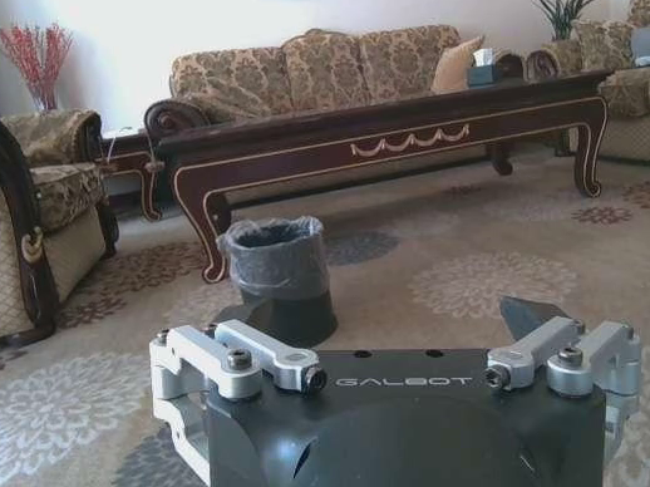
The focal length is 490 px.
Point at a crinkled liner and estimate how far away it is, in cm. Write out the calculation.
Position in the image: (277, 261)
Opposite edges: (229, 263), (324, 255)
Span in pixels = √((324 − 229)² + (263 − 255)²) = 95 px
Physical span ≈ 21.4 cm
Distance = focal length × physical span ÷ span in pixels = 490 × 21.4 ÷ 95 = 110.4 cm
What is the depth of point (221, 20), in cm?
333.2
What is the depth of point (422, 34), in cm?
339.2
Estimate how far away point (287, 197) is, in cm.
278.2
